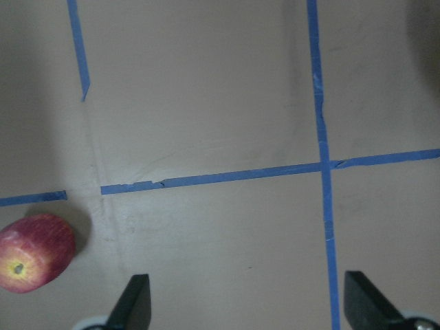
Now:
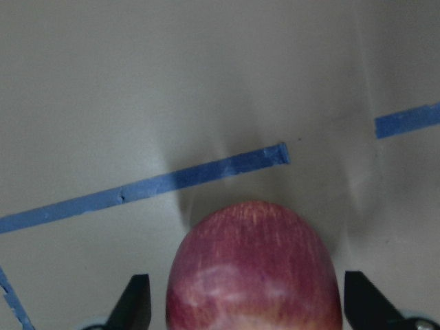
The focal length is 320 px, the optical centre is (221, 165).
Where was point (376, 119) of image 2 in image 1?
[101, 187]
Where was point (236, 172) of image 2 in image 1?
[44, 200]
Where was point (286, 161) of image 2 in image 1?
[65, 198]
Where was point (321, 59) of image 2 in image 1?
[80, 160]
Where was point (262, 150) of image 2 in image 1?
[55, 192]
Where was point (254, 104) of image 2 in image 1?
[53, 172]
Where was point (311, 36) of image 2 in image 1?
[76, 151]
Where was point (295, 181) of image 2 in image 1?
[68, 208]
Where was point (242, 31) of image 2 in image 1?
[51, 143]
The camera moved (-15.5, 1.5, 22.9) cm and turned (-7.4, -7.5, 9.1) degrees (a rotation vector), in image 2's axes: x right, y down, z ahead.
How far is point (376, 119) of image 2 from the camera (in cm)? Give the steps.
In image 1: (101, 187)
Lens distortion: small
Without the rotation = (101, 187) rotated by (7.4, 7.5, -9.1) degrees = (149, 160)
Shift in x = 149 - 376 = -227 px
Pixels from centre = 149 - 221 = -72 px
Depth = (focal length · move right - pixels from centre · move ahead) / shift = (320 · (-15.5) - (-72) · 22.9) / (-227) = (-4960 - (-1648.8)) / (-227) = -3311.2 / (-227) = 14.6 cm
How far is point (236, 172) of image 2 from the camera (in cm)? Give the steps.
In image 1: (44, 200)
Lens distortion: small
Without the rotation = (44, 200) rotated by (7.4, 7.5, -9.1) degrees = (101, 180)
Shift in x = 101 - 236 = -135 px
Pixels from centre = 101 - 221 = -120 px
Depth = (focal length · move right - pixels from centre · move ahead) / shift = (320 · (-15.5) - (-120) · 22.9) / (-135) = (-4960 - (-2748)) / (-135) = -2212 / (-135) = 16.4 cm
